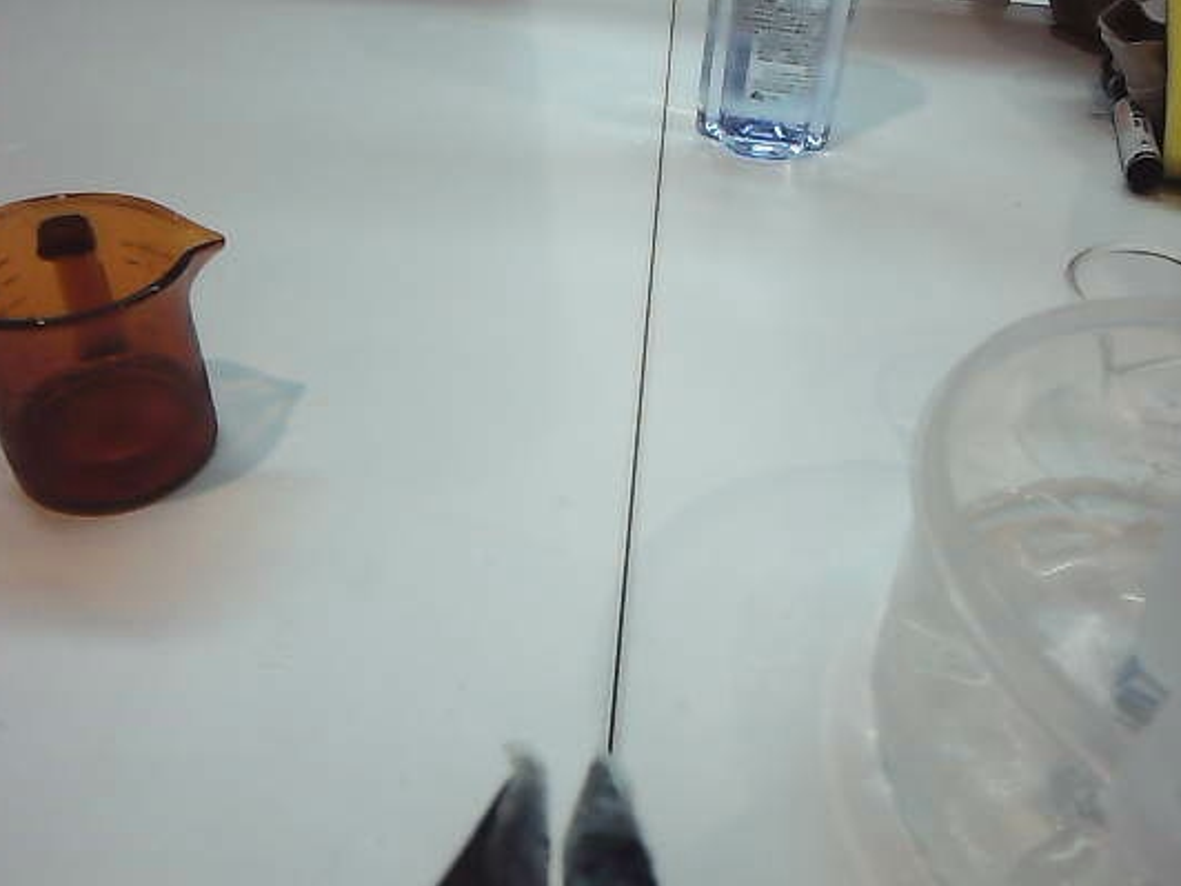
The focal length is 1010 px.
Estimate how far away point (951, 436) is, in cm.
30.3
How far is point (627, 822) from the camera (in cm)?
20.6
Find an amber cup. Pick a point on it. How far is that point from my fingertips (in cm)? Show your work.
Where the fingertips would meet: at (566, 778), depth ≈ 9.6 cm
Amber cup: at (67, 409), depth ≈ 23.5 cm
Ahead = object depth - fingertip depth = 23.5 - 9.6 = 13.9 cm
Right of the fingertips ≈ -12.9 cm
Down from the fingertips ≈ -3.2 cm
Straight-line distance = sqrt(ahead^2 + right^2 + down^2) = sqrt(13.9^2 + (-12.9)^2 + (-3.2)^2) = 19.2 cm
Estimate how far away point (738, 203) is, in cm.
41.5
